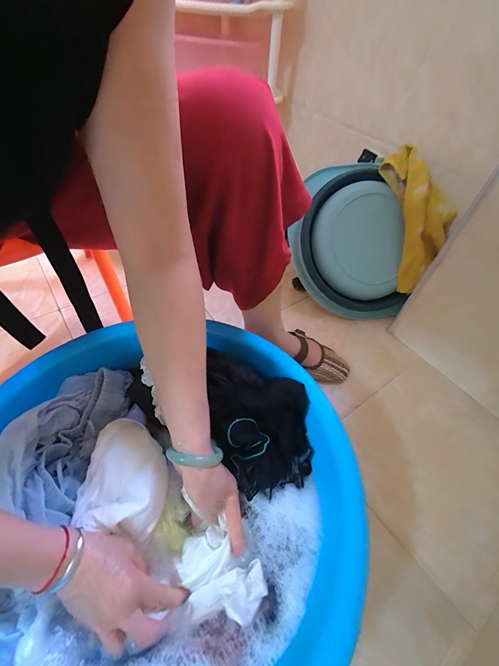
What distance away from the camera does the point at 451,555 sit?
453 millimetres

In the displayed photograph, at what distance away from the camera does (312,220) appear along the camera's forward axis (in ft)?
2.253

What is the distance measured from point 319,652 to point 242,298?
427mm

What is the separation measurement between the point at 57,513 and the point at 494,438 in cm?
75.8

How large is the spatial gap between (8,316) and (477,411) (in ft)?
2.873

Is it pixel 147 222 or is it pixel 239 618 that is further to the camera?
pixel 239 618

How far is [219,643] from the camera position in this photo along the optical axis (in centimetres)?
31.0

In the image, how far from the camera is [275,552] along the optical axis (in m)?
0.360

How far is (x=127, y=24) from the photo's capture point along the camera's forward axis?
6.54 inches

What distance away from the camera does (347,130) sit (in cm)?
81.7

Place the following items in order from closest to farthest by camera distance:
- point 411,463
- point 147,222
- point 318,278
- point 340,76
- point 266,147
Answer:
point 147,222 < point 266,147 < point 411,463 < point 318,278 < point 340,76

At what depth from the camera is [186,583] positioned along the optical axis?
0.355 metres

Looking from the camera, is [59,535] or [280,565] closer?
[59,535]

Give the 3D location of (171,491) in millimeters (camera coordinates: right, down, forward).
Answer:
(-104, 213, 393)

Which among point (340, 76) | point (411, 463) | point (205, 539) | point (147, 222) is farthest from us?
point (340, 76)

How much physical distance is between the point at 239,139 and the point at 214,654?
20.81 inches

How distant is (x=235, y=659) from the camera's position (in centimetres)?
30.0

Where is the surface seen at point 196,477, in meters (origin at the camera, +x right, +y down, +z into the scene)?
(-0.061, 0.164, 0.333)

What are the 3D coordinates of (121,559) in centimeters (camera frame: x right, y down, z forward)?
(-14.2, 25.2, 32.6)

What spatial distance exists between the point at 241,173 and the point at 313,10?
0.843m

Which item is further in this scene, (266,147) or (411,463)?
(411,463)

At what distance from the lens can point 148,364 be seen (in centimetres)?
33.2

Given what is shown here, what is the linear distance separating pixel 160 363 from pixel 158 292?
0.273 ft
